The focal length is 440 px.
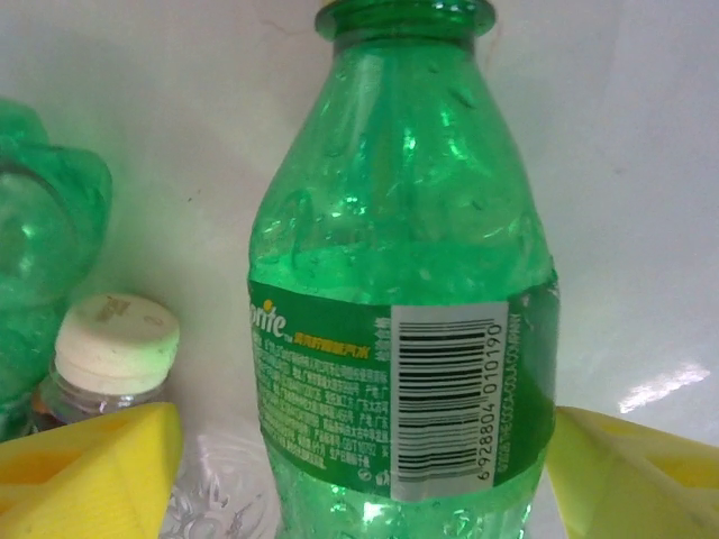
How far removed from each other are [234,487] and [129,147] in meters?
0.13

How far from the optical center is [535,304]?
73 millimetres

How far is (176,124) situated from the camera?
0.13m

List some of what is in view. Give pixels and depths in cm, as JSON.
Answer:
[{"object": "white-capped bottle", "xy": [112, 348], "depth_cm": 12.2}, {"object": "green bottle", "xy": [399, 258], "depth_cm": 6.9}]

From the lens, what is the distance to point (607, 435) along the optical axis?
7.7cm

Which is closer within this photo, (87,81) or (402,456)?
(402,456)

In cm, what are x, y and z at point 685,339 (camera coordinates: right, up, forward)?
(8.2, -1.8, 11.0)

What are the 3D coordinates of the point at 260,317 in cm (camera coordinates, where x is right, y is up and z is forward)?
(-1.8, -0.9, 8.1)

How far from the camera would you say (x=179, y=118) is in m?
0.13

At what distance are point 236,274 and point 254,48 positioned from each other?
64 millimetres

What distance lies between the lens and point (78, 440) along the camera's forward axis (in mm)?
73

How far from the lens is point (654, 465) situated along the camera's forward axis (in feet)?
0.22

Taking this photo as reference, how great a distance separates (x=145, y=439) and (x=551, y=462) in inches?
3.19

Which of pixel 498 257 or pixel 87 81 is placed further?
pixel 87 81

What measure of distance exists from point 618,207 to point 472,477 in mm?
73

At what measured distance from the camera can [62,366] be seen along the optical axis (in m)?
0.12

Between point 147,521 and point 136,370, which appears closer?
point 147,521

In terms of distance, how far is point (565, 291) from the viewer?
114 mm
